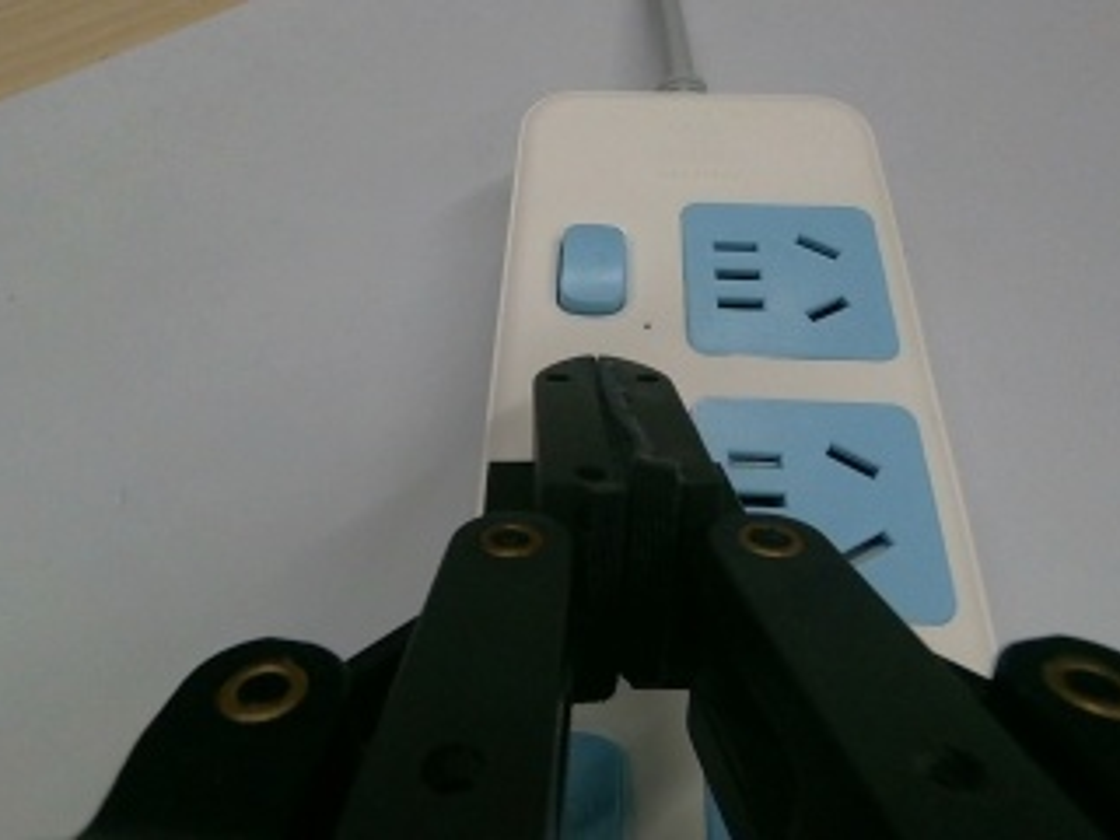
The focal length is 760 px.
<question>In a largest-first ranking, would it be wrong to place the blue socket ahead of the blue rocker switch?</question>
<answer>no</answer>
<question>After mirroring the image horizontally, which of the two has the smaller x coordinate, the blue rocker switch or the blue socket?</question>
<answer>the blue socket</answer>
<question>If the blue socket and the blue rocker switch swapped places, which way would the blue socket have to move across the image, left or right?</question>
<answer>left</answer>
